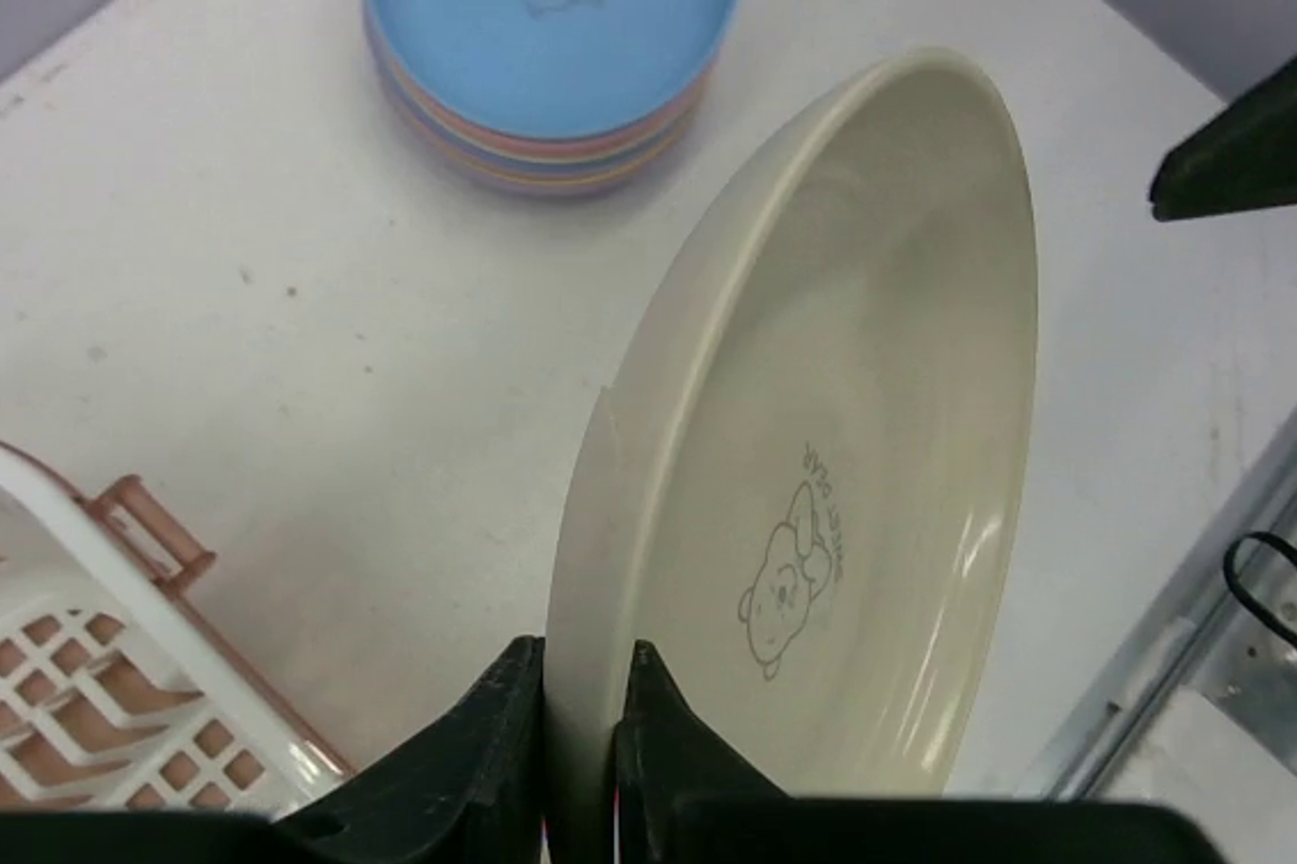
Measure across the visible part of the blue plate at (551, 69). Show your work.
True size: about 15.5 cm
Edges: (404, 69), (702, 69)
Apparent size = 702 - 404 = 298 px
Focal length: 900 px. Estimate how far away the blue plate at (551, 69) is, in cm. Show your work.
Depth = focal length * true size / apparent size = 900 * 15.5 / 298 = 46.8 cm
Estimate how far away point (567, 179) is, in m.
0.493
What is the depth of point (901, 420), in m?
0.223
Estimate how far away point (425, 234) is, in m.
0.514
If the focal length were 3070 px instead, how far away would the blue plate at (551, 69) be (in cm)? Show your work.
Depth = focal length * true size / apparent size = 3070 * 15.5 / 298 = 159.7 cm
